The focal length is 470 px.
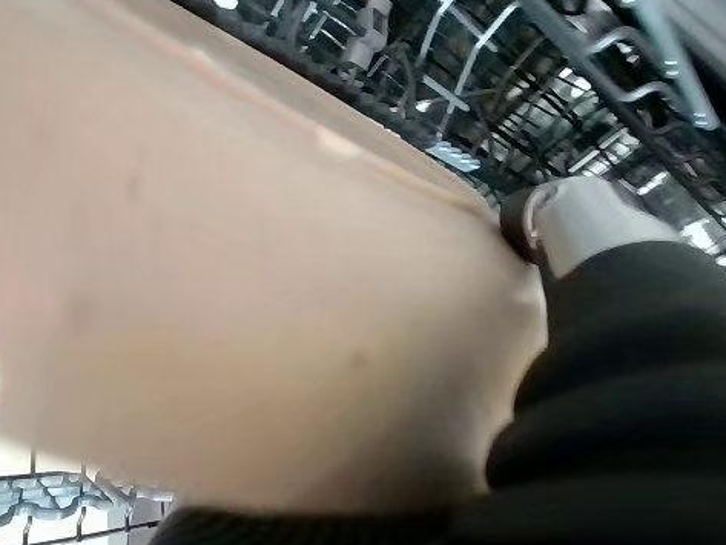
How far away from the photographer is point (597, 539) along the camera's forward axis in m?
0.044

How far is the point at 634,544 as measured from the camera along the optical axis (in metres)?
0.043

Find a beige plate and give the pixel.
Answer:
(189, 243)

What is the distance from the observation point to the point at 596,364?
5.5 cm

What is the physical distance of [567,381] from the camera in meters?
0.057
